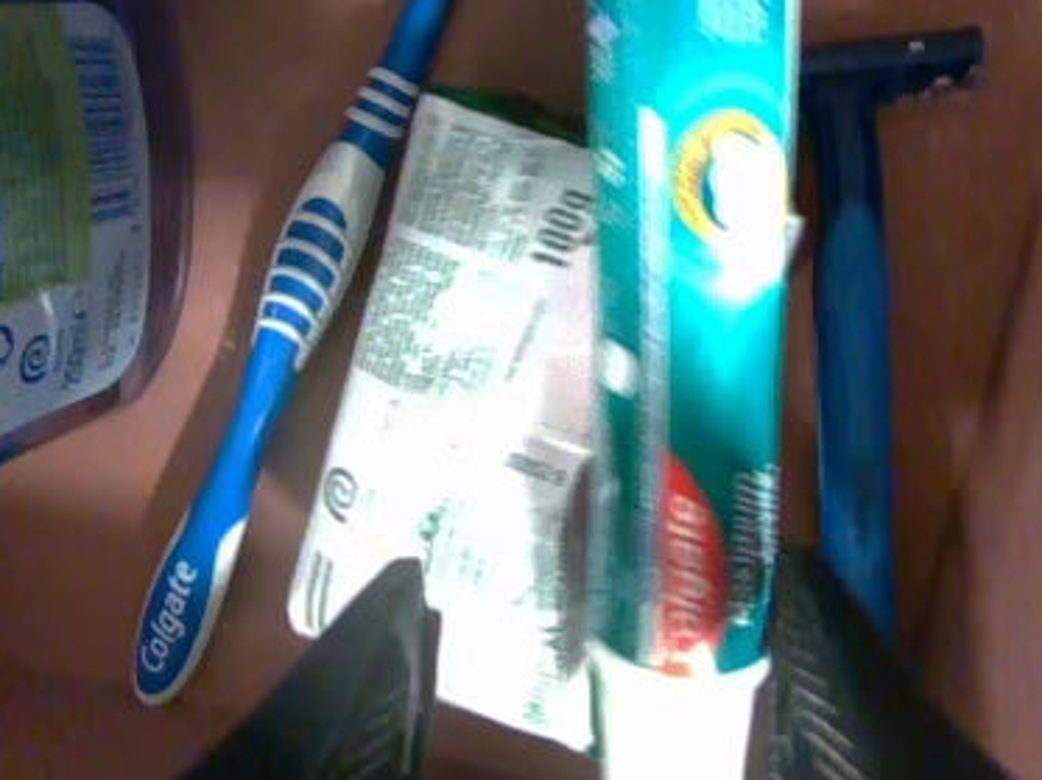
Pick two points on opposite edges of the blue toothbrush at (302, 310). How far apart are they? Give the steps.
True size: about 1.1 cm
Edge pixels: (263, 294), (325, 319)
Apparent size = sqrt((325 - 263)^2 + (319 - 294)^2) = 67 px
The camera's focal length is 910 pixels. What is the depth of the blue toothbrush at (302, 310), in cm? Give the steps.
Depth = focal length * true size / apparent size = 910 * 1.1 / 67 = 14.9 cm
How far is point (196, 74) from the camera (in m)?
0.153
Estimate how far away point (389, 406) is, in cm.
13.1
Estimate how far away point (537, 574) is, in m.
0.129
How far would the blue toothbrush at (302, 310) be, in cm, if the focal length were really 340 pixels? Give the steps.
Depth = focal length * true size / apparent size = 340 * 1.1 / 67 = 5.6 cm
